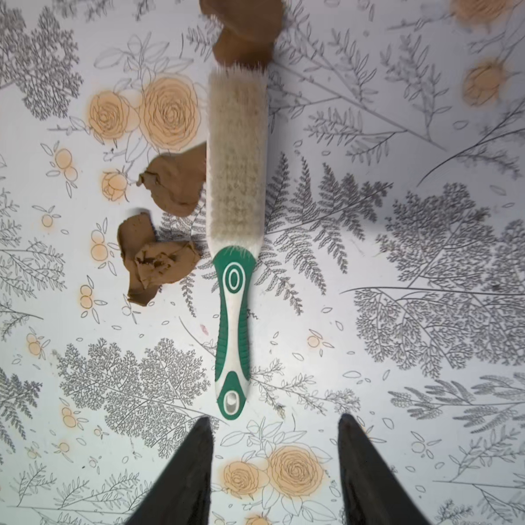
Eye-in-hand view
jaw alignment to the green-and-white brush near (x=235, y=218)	left by 2.2 centimeters, then up by 3.6 centimeters
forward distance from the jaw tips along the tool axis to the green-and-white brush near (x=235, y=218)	9.7 centimeters
